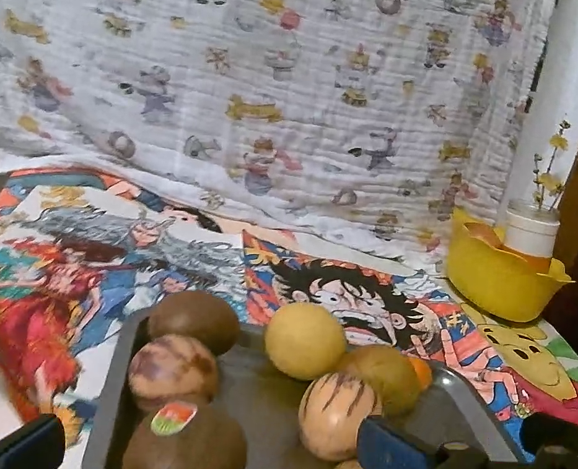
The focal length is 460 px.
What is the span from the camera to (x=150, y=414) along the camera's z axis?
0.197 metres

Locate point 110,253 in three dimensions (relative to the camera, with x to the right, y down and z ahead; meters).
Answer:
(-0.168, 0.015, 0.412)

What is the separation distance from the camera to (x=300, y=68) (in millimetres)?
567

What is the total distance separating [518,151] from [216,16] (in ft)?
1.681

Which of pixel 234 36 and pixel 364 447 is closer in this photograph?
pixel 364 447

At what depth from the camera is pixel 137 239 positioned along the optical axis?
46.6cm

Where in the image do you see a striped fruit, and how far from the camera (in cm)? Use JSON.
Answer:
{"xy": [173, 372], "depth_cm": 22.8}

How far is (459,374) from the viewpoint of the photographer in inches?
15.53

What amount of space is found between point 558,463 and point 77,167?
574 millimetres

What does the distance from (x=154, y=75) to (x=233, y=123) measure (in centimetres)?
11.6

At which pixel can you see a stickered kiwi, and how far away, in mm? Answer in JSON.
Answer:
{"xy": [184, 463], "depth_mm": 174}

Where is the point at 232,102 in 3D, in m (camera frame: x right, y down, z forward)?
(-0.067, -0.168, 0.561)

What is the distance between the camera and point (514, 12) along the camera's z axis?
59.7 cm

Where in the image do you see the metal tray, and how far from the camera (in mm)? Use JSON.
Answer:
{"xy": [115, 375], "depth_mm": 249}

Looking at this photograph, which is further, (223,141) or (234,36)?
(223,141)

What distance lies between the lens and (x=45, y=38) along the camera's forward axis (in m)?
0.481

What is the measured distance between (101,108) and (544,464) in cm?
57.4

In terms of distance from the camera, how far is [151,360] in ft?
0.762

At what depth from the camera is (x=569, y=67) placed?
0.656 metres
